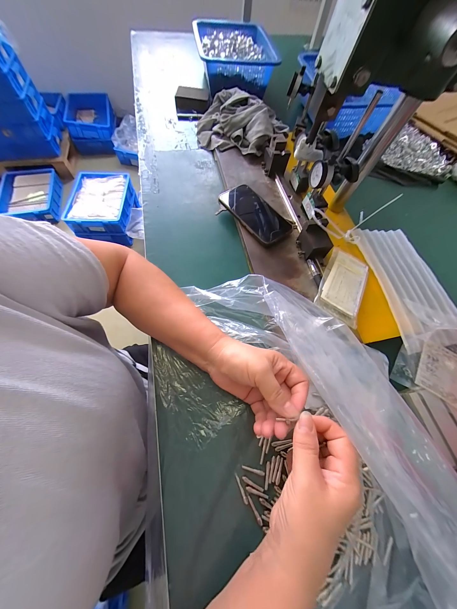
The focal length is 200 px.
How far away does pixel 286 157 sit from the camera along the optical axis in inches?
17.77

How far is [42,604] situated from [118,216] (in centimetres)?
134.8

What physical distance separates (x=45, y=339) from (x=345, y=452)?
0.296 meters

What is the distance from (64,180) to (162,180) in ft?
5.428

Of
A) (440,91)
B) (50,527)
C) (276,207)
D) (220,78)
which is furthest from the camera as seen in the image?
(220,78)

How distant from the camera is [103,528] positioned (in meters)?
0.180

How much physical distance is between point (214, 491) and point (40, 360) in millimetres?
245

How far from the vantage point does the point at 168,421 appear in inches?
10.91

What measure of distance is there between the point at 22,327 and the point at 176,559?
0.938ft

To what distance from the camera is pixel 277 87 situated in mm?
614

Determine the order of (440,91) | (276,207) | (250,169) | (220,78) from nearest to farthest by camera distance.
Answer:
(440,91) → (276,207) → (250,169) → (220,78)

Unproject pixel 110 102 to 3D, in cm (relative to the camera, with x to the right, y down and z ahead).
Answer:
(-96.0, -164.0, 165.8)

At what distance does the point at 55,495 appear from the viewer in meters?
0.150

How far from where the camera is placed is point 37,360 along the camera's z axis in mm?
165

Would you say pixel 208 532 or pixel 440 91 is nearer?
pixel 208 532

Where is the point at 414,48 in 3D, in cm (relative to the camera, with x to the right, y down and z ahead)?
(20.1, -27.7, 22.1)

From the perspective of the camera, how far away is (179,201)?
1.500 feet

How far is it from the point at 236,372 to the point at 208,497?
0.523 feet

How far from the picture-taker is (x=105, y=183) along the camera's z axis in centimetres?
126.4

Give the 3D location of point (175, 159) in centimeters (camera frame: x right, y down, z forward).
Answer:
(-13.7, -37.5, 52.8)

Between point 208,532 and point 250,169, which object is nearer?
point 208,532

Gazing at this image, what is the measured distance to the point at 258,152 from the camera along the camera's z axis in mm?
497

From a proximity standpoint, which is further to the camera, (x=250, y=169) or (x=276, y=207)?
(x=250, y=169)
